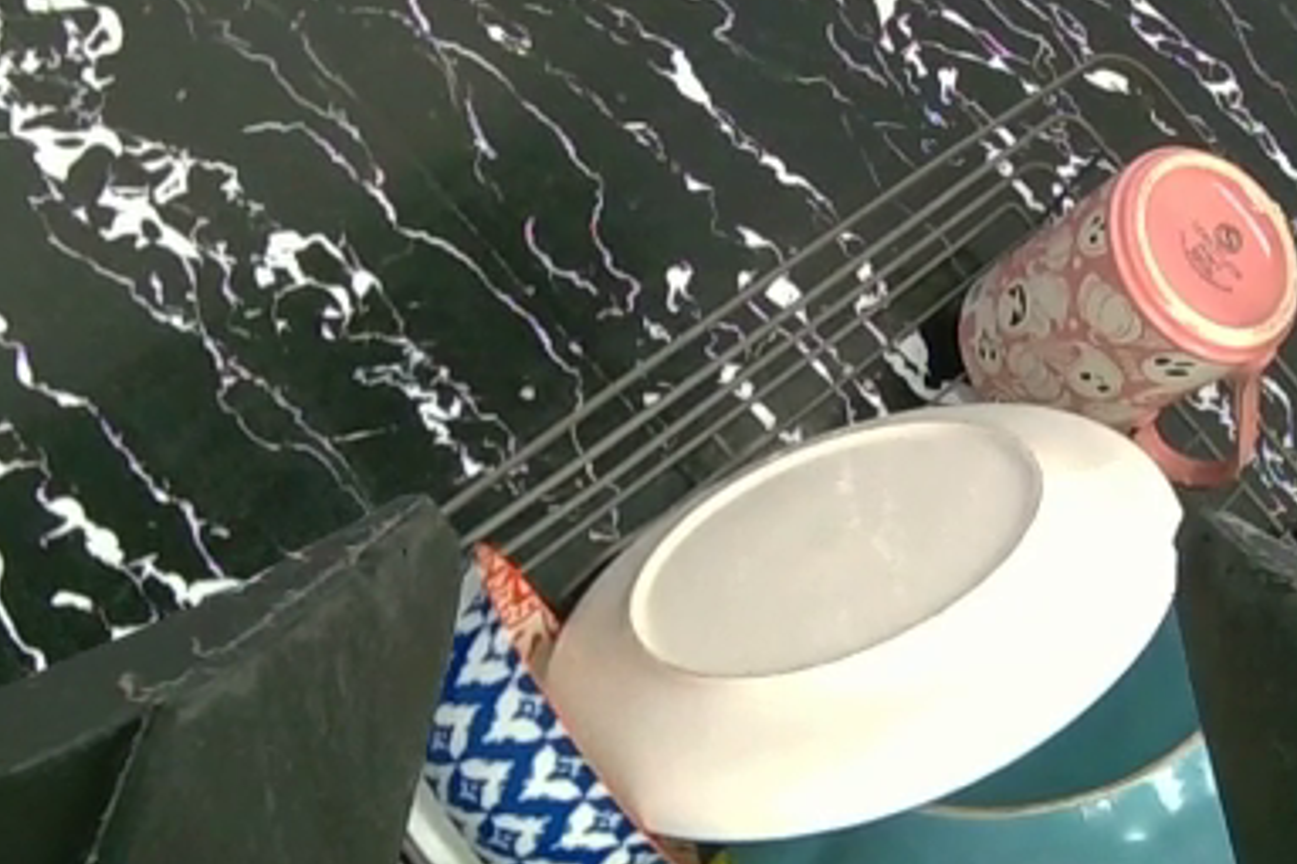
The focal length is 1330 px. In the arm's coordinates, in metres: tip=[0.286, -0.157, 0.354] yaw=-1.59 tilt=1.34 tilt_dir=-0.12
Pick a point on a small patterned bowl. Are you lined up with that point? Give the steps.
Small patterned bowl: at (513, 784)
Where the gripper would land if lowered vertically: (488, 793)
Gap right in the picture ≈ 0.005 m
Gap up in the picture ≈ 0.002 m
Picture right, in the arm's axes = (cos(yaw), sin(yaw)) = (cos(-1.59), sin(-1.59)) = (-0.019, -1.000)
Picture up, in the arm's axes = (-sin(yaw), cos(yaw)) = (1.000, -0.019)
Move = gap right × picture right + gap up × picture up = 0.005 × (-0.019, -1.000) + 0.002 × (1.000, -0.019) = (0.002, -0.005) m
Target = tip + move = (0.286, -0.157) + (0.002, -0.005) = (0.288, -0.162) m
Length of the move = √(0.002² + (-0.005)²) = 0.005 m
Lined up (within 0.02 m)? 0.005 < 0.02, so yes
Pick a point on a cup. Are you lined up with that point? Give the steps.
Cup: at (1159, 293)
Where the gripper would land if lowered vertically: (488, 793)
Gap right in the picture ≈ 0.208 m
Gap up in the picture ≈ 0.179 m
Picture right, in the arm's axes = (cos(yaw), sin(yaw)) = (cos(-1.59), sin(-1.59)) = (-0.019, -1.000)
Picture up, in the arm's axes = (-sin(yaw), cos(yaw)) = (1.000, -0.019)
Move = gap right × picture right + gap up × picture up = 0.208 × (-0.019, -1.000) + 0.179 × (1.000, -0.019) = (0.175, -0.211) m
Target = tip + move = (0.286, -0.157) + (0.175, -0.211) = (0.461, -0.368) m
Length of the move = √(0.175² + (-0.211)²) = 0.274 m
Lined up (within 0.02 m)? 0.274 ≥ 0.02, so no
